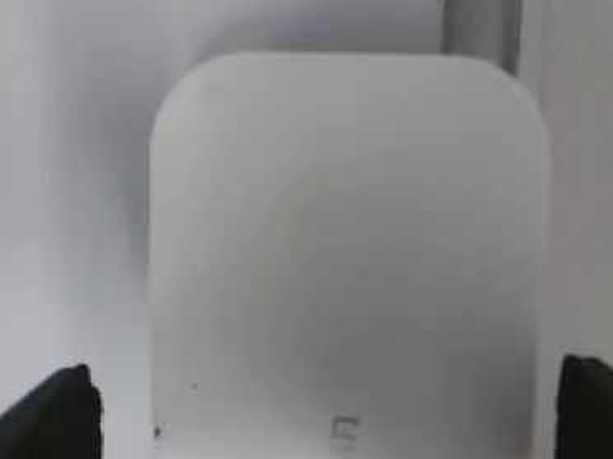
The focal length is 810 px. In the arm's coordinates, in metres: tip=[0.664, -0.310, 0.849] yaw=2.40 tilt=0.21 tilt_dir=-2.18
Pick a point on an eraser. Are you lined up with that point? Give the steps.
Eraser: pixel (347, 378)
Spot straight below the gripper: (326, 391)
Gap right in the image ≈ 0.003 m
Gap up in the image ≈ 0.001 m
Image right, in the arm's axes = (cos(yaw), sin(yaw)) = (cos(2.40), sin(2.40)) = (-0.737, 0.675)
Image up, in the arm's axes = (-sin(yaw), cos(yaw)) = (-0.675, -0.737)
Move = gap right · image right + gap up · image up = 0.003 · (-0.737, 0.675) + 0.001 · (-0.675, -0.737) = (-0.003, 0.001) m
Target = tip + move = (0.664, -0.310) + (-0.003, 0.001) = (0.661, -0.309) m
Length of the move = √((-0.003)² + 0.001²) = 0.003 m
Lined up (within 0.02 m)? 0.003 < 0.02, so yes
